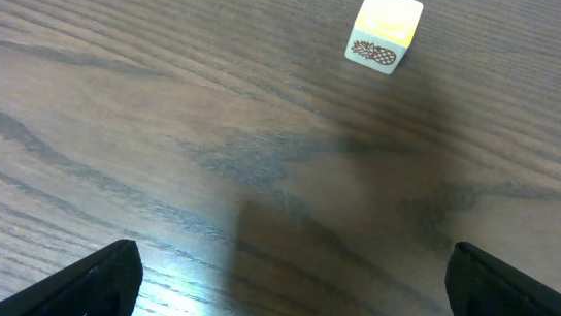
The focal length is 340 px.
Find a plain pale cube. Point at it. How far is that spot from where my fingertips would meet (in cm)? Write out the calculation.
Where the fingertips would meet: pixel (288, 258), depth ≈ 9.5 cm
Plain pale cube: pixel (390, 11), depth ≈ 17.1 cm
Forward = object depth - fingertip depth = 17.1 - 9.5 = 7.6 cm
Right of the fingertips ≈ 5.1 cm
Down from the fingertips ≈ -9.9 cm
Straight-line distance = √(forward² + right² + down²) = √(7.6² + 5.1² + (-9.9)²) = 13.5 cm
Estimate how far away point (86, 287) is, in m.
0.072
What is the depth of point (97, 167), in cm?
17.5
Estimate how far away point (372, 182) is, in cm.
17.7
